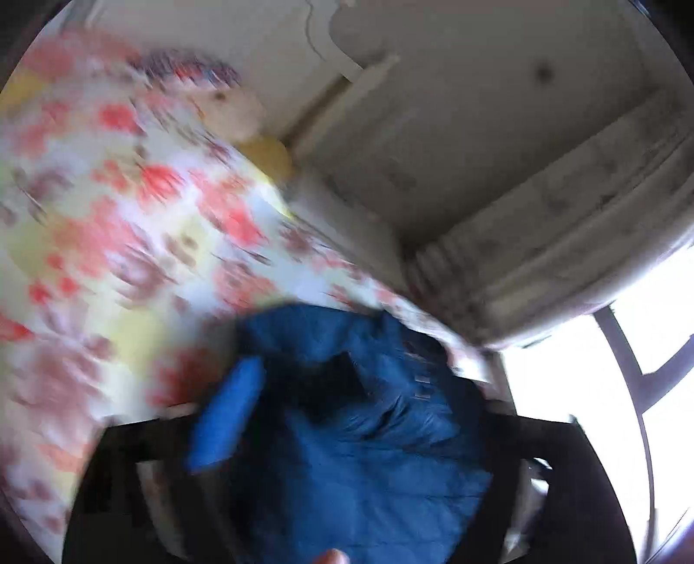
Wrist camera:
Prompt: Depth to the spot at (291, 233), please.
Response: ~38.8 centimeters

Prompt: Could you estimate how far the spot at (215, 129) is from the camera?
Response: ~54.0 centimeters

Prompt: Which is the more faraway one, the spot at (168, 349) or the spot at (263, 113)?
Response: The spot at (263, 113)

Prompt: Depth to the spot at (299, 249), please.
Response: ~38.2 centimeters

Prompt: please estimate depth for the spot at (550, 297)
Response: ~61.9 centimeters

